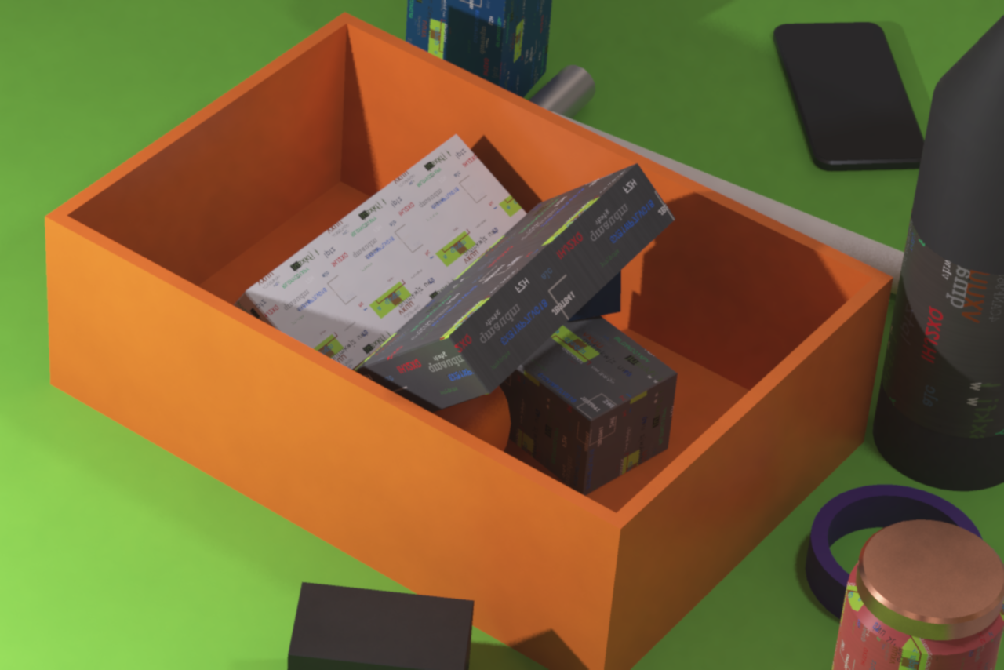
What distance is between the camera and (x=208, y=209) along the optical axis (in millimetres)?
1899

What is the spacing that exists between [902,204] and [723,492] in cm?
38.4

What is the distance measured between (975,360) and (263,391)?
38.3 centimetres

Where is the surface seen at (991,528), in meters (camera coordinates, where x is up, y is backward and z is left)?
(-0.107, -1.814, -0.270)

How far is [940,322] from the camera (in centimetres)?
176.7

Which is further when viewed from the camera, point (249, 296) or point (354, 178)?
point (354, 178)

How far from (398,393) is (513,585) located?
0.383ft

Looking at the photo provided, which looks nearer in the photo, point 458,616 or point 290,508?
point 458,616

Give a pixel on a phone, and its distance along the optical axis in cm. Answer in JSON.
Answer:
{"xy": [849, 96], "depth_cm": 210.5}

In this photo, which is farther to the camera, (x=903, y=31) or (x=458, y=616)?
(x=903, y=31)

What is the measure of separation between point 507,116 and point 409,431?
0.919 ft

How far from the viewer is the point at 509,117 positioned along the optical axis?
189.3cm

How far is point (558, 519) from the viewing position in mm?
1644

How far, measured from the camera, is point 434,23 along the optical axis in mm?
2039

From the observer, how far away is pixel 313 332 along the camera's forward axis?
1784 mm

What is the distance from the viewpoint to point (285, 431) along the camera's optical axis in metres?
1.75

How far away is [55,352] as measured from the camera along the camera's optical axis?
1.84m

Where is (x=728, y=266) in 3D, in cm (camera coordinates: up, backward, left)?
(3.8, -184.6, -12.7)
